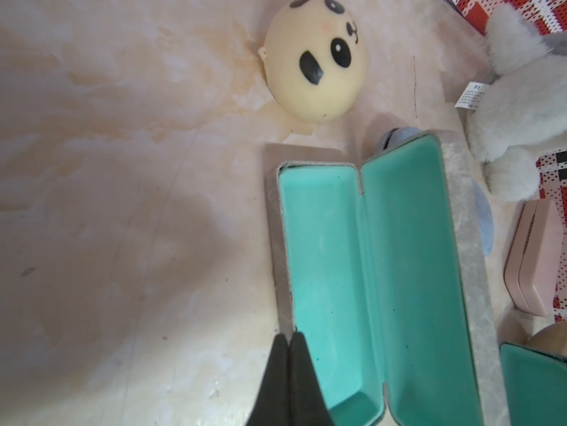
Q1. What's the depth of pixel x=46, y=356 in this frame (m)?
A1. Approximately 0.09 m.

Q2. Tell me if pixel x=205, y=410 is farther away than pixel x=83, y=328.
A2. Yes.

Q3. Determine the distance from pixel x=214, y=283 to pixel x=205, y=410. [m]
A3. Approximately 0.06 m.

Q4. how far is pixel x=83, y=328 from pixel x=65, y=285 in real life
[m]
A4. Approximately 0.02 m.

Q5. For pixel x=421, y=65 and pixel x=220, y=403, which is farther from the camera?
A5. Pixel x=421, y=65.

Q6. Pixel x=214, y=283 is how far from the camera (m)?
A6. Approximately 0.13 m.

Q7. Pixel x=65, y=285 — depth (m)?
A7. Approximately 0.10 m.

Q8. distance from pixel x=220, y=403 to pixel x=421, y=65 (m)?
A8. Approximately 0.32 m.

